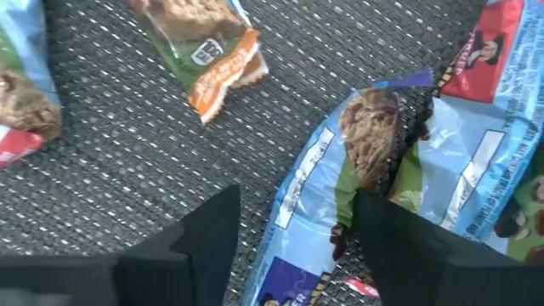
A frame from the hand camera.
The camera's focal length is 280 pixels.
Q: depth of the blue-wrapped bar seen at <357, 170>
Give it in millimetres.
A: 92 mm
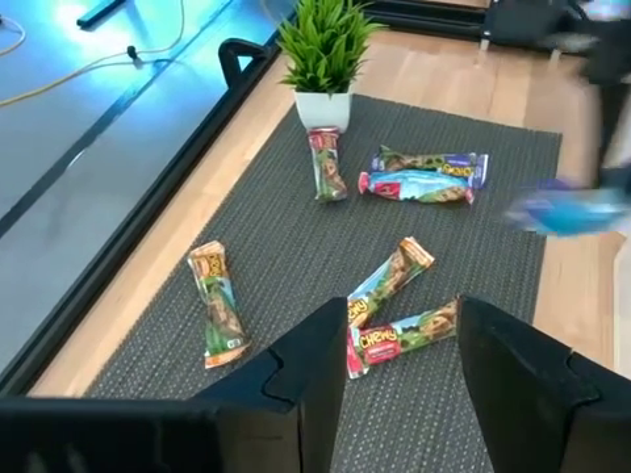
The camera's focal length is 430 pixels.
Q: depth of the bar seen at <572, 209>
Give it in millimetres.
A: 232 mm
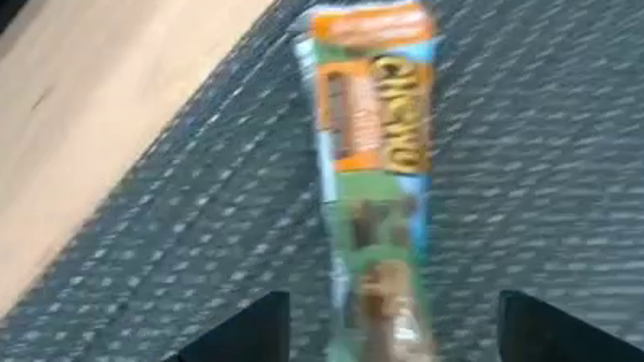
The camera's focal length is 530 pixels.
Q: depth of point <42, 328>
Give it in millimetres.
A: 153 mm
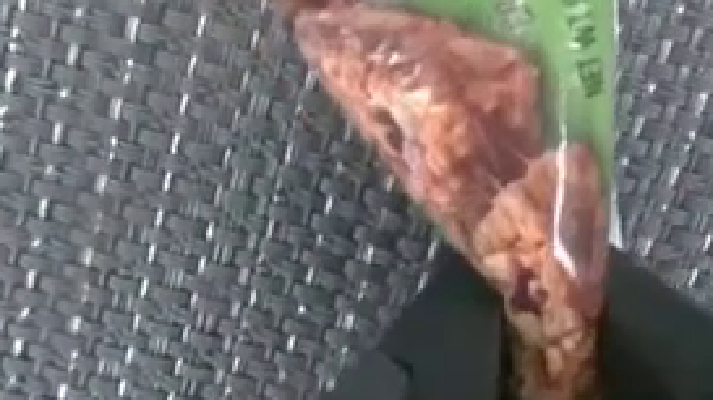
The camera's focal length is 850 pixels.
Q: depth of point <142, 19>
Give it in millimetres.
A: 106 mm
